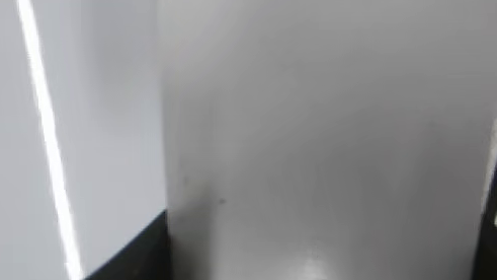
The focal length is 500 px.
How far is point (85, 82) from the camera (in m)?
0.135
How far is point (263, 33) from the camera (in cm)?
8.6
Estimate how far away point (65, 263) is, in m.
0.159
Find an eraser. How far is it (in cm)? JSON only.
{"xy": [329, 138], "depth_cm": 8.9}
